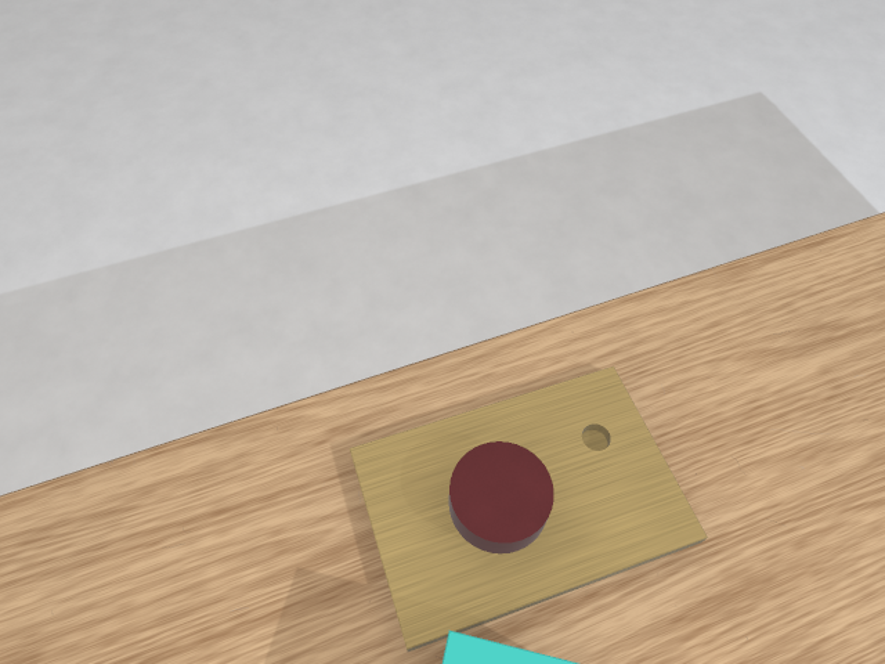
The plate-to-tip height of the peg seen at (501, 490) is 18 millimeters.
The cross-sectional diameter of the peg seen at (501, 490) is 48 millimeters.
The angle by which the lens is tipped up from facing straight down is 32 degrees.
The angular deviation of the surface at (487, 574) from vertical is 90 degrees.
